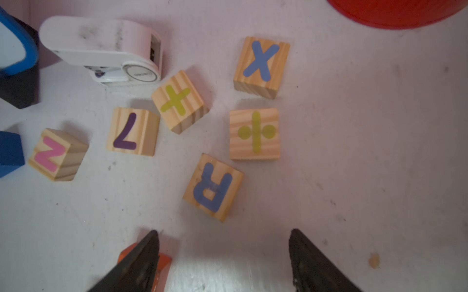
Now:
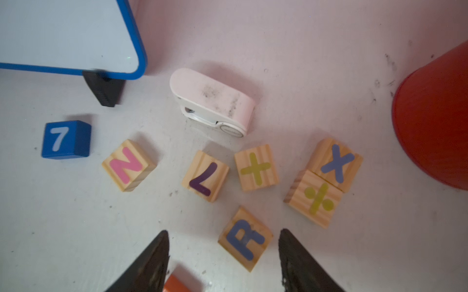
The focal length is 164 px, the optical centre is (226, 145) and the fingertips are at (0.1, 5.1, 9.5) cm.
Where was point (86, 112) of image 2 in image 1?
[12, 124]
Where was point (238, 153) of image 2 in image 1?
[154, 93]
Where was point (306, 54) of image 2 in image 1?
out of view
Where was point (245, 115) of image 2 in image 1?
[139, 45]
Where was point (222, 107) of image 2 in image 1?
[106, 43]
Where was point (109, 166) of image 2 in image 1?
[34, 161]
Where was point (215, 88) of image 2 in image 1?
[93, 25]
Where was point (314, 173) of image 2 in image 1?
[238, 80]
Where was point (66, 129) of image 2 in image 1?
out of view
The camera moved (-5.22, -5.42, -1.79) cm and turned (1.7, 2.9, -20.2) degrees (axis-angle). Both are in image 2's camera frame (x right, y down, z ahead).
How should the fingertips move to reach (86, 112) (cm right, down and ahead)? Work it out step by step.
Match in image 1: (12, 124)
Lens distortion: small
With the camera's turn undone = (12, 124) rotated by (-1.7, -2.9, 20.2) degrees = (12, 49)
Parallax in x = 12 - 86 = -74 px
Pixels from centre = 12 - 226 = -214 px
Depth = (focal length * move right - pixels from centre * move ahead) / parallax = (164 * (-5.22) - (-214) * (-1.79)) / (-74) = (-856.08 - 383.06) / (-74) = -1239.14 / (-74) = 16.7 cm
Right of the camera ≈ -14.2 cm
Down from the camera ≈ -3.2 cm
Offset = (right, down, depth) - fingertips = (-14.2, -3.2, 16.7) - (0.1, 5.1, 9.5) = (-14.3, -8.3, 7.2) cm
Between the fingers? no
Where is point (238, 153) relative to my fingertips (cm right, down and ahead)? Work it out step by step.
Match in image 1: (154, 93)
Lens distortion: small
With the camera's turn undone = (154, 93) rotated by (-1.7, -2.9, 20.2) degrees = (167, 74)
Parallax in y = 74 - 153 = -79 px
Pixels from centre = 74 - 145 = -71 px
Depth = (focal length * move down - pixels from centre * move ahead) / parallax = (164 * (-5.42) - (-71) * (-1.79)) / (-79) = (-888.88 - 127.09) / (-79) = -1015.97 / (-79) = 12.9 cm
Right of the camera = (x - centre x) * depth / focal length = (238 - 226) * 12.9 / 164 = 0.9 cm
Down from the camera = (y - centre y) * depth / focal length = (153 - 145) * 12.9 / 164 = 0.6 cm
Offset = (right, down, depth) - fingertips = (0.9, 0.6, 12.9) - (0.1, 5.1, 9.5) = (0.8, -4.5, 3.4) cm
Between the fingers? no
